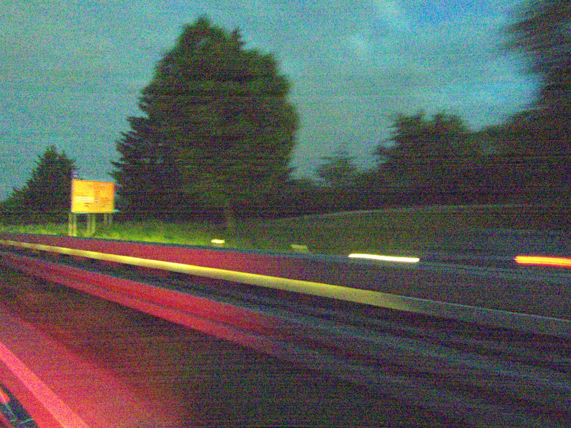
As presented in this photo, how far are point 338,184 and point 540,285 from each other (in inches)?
799

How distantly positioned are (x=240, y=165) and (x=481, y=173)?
13769mm

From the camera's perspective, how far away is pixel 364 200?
82.5 feet

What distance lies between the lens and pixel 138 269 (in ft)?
38.3

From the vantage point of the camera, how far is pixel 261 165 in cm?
2270

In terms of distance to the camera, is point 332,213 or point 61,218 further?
point 61,218

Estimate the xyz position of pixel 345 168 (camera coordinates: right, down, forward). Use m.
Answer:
(4.63, -3.42, 27.34)

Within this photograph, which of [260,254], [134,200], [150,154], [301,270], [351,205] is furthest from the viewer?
[134,200]

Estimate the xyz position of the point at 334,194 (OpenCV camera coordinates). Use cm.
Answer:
(368, -141, 2679)

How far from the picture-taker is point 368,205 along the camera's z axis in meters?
25.0

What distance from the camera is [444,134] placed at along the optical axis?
3807cm

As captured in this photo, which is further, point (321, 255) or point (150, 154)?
point (150, 154)

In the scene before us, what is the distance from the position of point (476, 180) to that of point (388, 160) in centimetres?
2605

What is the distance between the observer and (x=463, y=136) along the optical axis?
3745 centimetres

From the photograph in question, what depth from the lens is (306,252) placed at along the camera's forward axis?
18.9 meters

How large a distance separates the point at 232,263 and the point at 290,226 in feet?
28.1

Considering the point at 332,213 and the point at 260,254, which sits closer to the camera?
the point at 260,254

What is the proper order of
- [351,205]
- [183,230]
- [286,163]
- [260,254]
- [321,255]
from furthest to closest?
[183,230], [351,205], [286,163], [260,254], [321,255]

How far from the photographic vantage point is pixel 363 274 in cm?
1166

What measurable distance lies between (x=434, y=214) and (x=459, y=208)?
1172 mm

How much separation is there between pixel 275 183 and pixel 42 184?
5568 centimetres

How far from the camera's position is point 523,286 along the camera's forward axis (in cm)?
657

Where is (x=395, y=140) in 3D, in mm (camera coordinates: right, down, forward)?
(13102, -8477, 42481)
